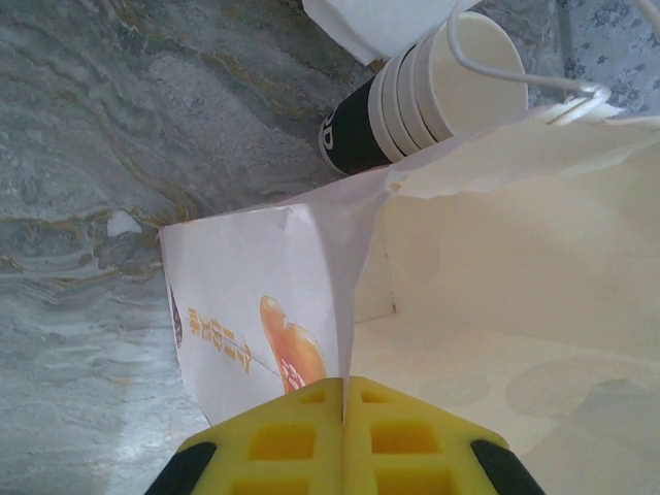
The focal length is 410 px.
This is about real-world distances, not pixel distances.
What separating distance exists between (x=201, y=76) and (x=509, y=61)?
0.225m

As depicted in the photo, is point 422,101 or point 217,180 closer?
point 422,101

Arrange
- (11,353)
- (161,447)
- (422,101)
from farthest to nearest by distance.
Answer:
(161,447) → (11,353) → (422,101)

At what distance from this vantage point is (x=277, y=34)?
0.347 meters

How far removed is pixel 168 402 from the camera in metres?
0.304

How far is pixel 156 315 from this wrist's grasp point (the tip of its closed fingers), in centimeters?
24.7

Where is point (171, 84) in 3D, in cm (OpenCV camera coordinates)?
(-12.4, -12.4, 30.4)

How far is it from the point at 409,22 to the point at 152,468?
0.406 m

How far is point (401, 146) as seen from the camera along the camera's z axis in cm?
26.4

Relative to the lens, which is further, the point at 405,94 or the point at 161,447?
the point at 161,447

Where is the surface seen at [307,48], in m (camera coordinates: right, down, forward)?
(-0.024, -0.179, 0.362)

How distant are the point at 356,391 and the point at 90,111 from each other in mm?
290

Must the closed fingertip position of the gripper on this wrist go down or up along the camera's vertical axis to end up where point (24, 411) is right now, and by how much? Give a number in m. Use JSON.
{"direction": "down", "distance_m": 0.071}

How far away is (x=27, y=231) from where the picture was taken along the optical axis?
0.260 meters

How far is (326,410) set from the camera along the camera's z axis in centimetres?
7.3

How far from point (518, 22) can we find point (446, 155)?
51.4 centimetres

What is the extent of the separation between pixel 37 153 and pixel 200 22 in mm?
155

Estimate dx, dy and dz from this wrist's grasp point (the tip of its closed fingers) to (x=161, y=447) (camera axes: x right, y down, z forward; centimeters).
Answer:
(-13.2, 11.5, 20.9)

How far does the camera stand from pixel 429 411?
0.072 metres

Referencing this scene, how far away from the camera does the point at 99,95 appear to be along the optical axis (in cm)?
28.0

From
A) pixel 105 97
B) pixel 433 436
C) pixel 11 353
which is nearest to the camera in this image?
pixel 433 436

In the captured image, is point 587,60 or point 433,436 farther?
point 587,60

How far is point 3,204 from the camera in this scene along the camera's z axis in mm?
254

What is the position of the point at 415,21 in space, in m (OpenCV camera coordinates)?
(0.067, -0.190, 0.335)

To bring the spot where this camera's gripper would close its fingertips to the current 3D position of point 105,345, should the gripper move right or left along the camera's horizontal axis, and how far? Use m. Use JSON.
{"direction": "left", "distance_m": 0.163}

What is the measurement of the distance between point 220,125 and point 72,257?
0.475 feet

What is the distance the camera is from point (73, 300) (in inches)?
10.75
